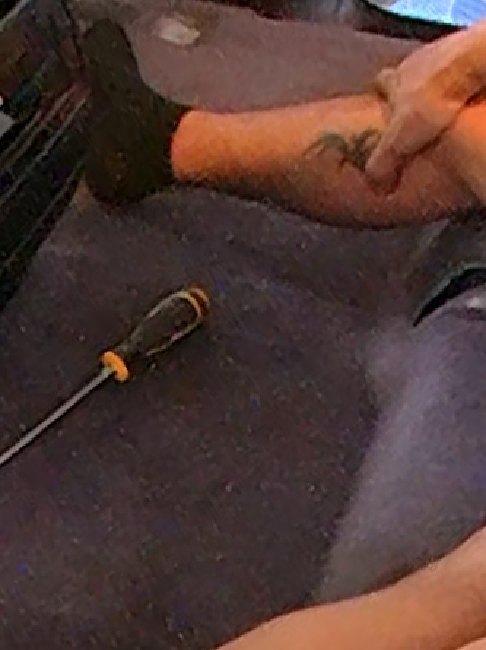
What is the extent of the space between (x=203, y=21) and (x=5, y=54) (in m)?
0.657

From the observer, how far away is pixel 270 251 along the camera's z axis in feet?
2.805

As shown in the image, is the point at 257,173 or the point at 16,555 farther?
the point at 257,173

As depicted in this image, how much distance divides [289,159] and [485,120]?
18.6 cm

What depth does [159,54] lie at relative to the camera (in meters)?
1.210

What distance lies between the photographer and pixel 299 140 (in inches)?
34.38

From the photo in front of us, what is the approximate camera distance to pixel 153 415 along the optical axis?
782mm

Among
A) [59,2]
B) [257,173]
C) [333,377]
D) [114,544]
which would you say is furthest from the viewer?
[257,173]

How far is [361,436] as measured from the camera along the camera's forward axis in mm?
759

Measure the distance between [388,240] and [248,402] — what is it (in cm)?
17.5

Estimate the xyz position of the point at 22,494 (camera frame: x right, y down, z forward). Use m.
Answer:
(-0.163, 0.126, 0.728)

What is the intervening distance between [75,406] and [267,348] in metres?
0.164

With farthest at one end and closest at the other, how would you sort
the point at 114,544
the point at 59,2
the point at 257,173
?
the point at 257,173 > the point at 114,544 > the point at 59,2

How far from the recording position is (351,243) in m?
0.837

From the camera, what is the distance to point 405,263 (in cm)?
82.2

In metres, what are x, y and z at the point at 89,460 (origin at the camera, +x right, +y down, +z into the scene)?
(-0.118, 0.104, 0.760)

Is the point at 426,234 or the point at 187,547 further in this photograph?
the point at 426,234

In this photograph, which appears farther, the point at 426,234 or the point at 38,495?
the point at 426,234

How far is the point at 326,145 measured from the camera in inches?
32.93

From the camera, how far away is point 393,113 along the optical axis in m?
0.770

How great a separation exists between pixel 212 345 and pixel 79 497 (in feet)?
0.552

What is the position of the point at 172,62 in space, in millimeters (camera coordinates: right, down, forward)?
(-85, -314, 1211)

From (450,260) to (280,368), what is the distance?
158 mm
